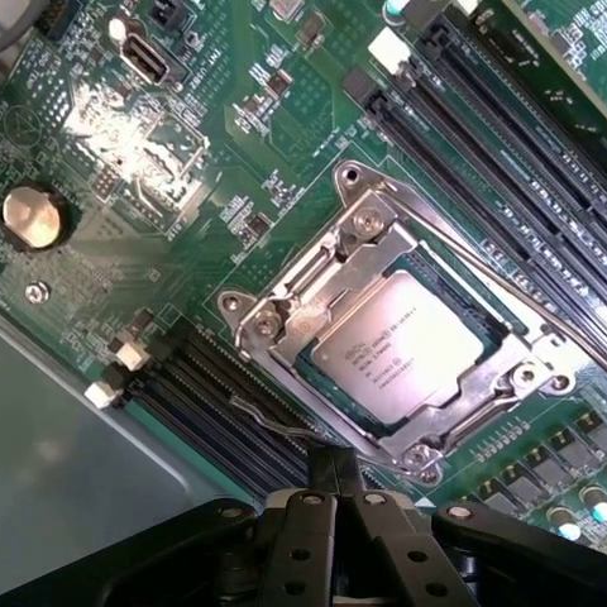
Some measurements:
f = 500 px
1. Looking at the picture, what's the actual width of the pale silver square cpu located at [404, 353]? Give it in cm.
That'd be about 4.3 centimetres.
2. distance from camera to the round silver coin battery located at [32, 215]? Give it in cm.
The round silver coin battery located at [32, 215] sits about 16.0 centimetres away.
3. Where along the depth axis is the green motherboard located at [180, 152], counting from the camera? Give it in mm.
That's 152 millimetres.
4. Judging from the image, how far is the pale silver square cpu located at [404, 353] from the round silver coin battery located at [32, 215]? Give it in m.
That's roughly 0.128 metres.
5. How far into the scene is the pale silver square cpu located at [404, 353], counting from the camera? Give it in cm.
That's 15.7 centimetres.
